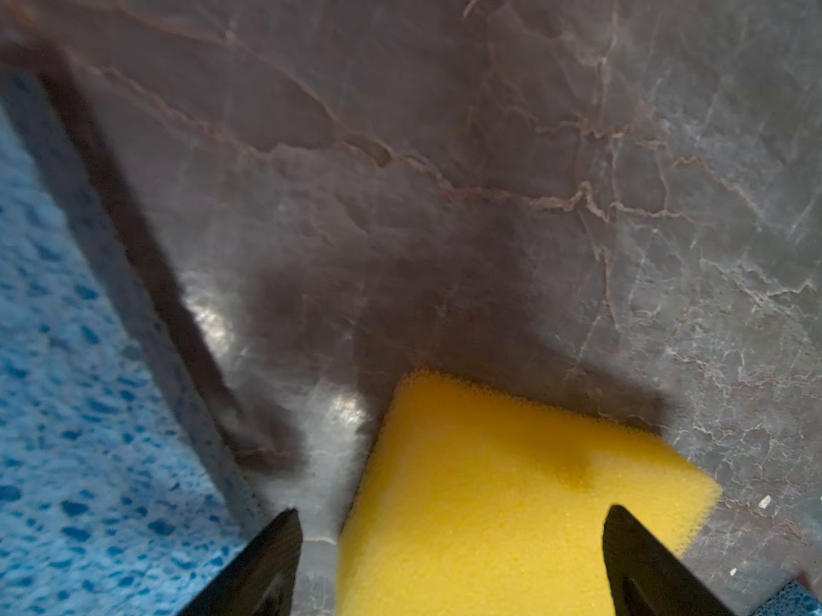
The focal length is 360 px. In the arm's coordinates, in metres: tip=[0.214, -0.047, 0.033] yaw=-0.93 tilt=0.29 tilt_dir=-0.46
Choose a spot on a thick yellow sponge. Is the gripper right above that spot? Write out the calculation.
Thick yellow sponge: pixel (497, 477)
Spot straight below the gripper: (449, 531)
Error right in the picture ≈ 0.013 m
Error up in the picture ≈ 0.013 m
Picture right, in the arm's axes = (cos(yaw), sin(yaw)) = (cos(-0.93), sin(-0.93)) = (0.598, -0.802)
Picture up, in the arm's axes = (-sin(yaw), cos(yaw)) = (0.802, 0.598)
Move = error right * picture right + error up * picture up = 0.013 * (0.598, -0.802) + 0.013 * (0.802, 0.598) = (0.018, -0.003) m
New position = tip + move = (0.214, -0.047) + (0.018, -0.003) = (0.232, -0.050) m
Length of the move = sqrt(0.018^2 + (-0.003)^2) = 0.018 m
Lined up (within 0.02 m)? 0.018 < 0.02, so yes
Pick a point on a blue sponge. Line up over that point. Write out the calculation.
Blue sponge: pixel (87, 526)
Spot straight below the gripper: (449, 531)
Error right in the picture ≈ -0.081 m
Error up in the picture ≈ 0.010 m
Picture right, in the arm's axes = (cos(yaw), sin(yaw)) = (cos(-0.93), sin(-0.93)) = (0.598, -0.802)
Picture up, in the arm's axes = (-sin(yaw), cos(yaw)) = (0.802, 0.598)
Move = error right * picture right + error up * picture up = -0.081 * (0.598, -0.802) + 0.010 * (0.802, 0.598) = (-0.040, 0.071) m
New position = tip + move = (0.214, -0.047) + (-0.040, 0.071) = (0.174, 0.024) m
Length of the move = sqrt((-0.040)^2 + 0.071^2) = 0.081 m
Lined up already (within 0.02 m)? 0.081 >= 0.02, so no
